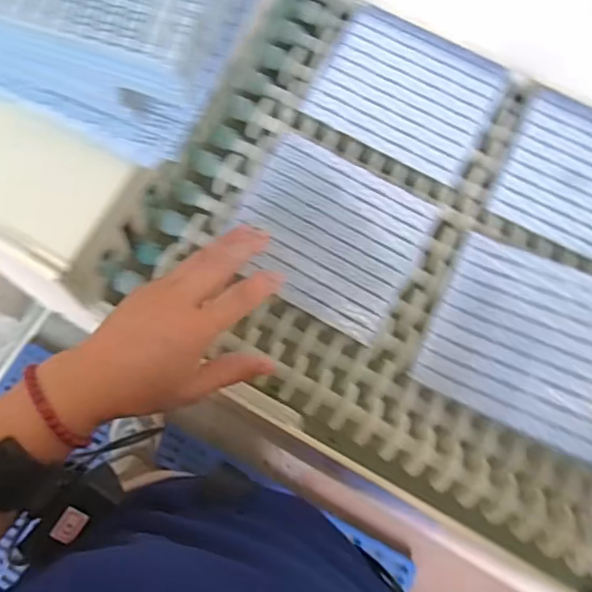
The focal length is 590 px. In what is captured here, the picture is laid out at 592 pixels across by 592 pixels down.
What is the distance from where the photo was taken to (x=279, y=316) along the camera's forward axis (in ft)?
1.73

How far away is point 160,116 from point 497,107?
1.156ft

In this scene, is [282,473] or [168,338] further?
[282,473]

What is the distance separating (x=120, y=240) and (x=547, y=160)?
411 mm

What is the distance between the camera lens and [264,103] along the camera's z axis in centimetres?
57.8

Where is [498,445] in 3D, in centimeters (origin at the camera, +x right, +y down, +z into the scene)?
(16.5, 12.3, 53.1)

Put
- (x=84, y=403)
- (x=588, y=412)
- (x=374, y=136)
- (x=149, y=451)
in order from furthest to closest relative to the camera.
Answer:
(x=149, y=451)
(x=374, y=136)
(x=588, y=412)
(x=84, y=403)

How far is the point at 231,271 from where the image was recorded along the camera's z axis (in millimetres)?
375

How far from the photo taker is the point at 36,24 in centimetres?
34.4

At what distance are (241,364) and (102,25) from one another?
0.762 feet

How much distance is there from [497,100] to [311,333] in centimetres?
29.9

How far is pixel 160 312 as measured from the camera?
360 millimetres

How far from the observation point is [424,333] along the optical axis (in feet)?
1.75

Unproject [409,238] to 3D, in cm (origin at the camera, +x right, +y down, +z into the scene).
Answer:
(9.9, -5.4, 55.2)

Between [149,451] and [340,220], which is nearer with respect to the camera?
[340,220]

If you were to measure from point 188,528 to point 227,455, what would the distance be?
1008mm

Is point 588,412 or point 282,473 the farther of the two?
point 282,473

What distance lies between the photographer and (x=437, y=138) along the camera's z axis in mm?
587

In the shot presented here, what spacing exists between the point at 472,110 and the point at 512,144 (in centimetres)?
5.0

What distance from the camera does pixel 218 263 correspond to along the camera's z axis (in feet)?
1.23

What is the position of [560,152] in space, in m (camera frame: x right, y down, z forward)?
(0.248, -0.140, 0.599)

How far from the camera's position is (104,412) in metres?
0.35

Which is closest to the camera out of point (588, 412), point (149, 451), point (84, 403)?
point (84, 403)
